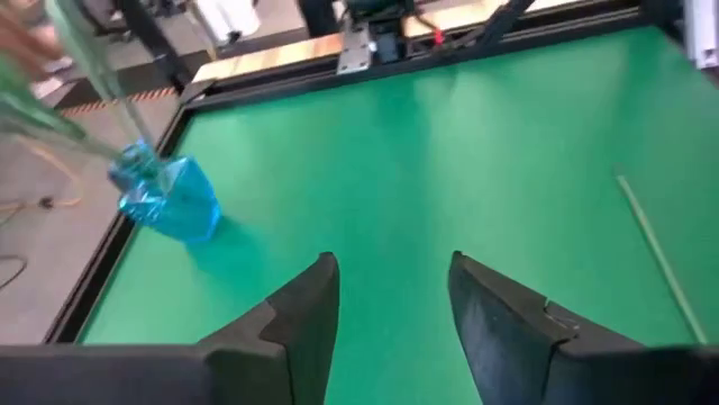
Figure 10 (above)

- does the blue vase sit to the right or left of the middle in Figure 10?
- left
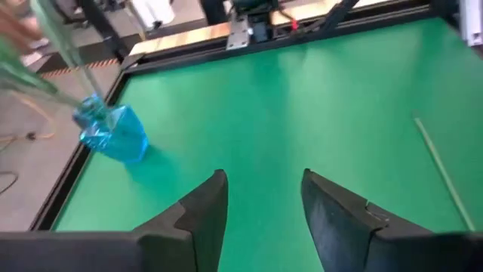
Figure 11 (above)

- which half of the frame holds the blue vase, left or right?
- left
